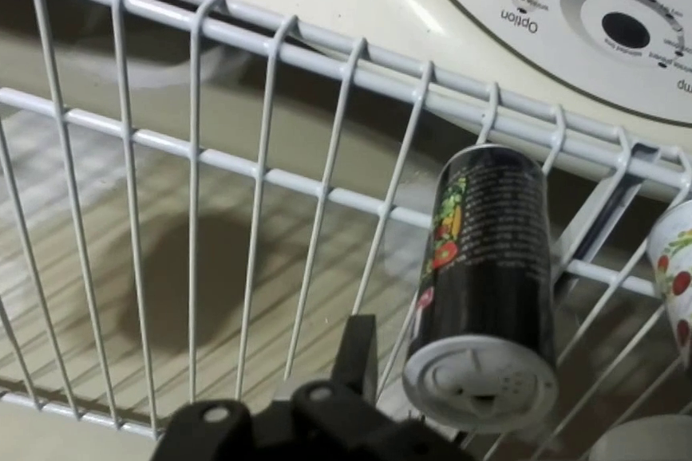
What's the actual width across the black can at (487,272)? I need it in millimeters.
38
